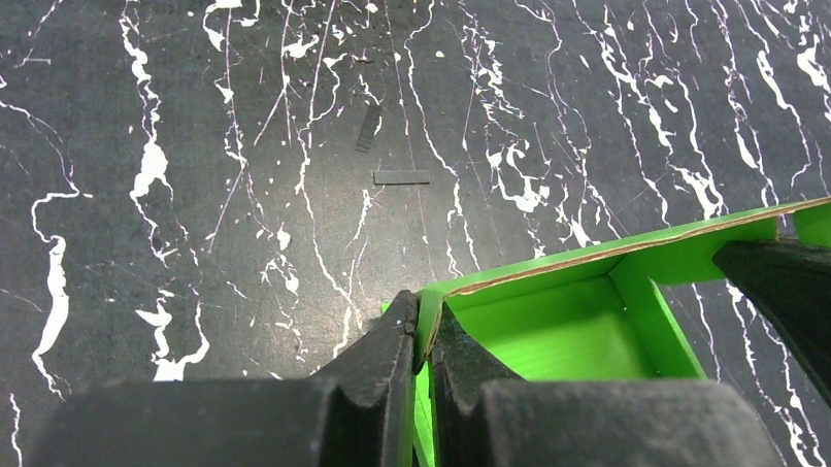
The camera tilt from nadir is 23 deg.
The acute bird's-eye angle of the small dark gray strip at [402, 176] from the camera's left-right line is 10 deg.
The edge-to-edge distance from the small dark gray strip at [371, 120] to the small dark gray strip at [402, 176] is 1.4 centimetres.
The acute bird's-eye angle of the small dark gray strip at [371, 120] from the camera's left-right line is 76 deg.
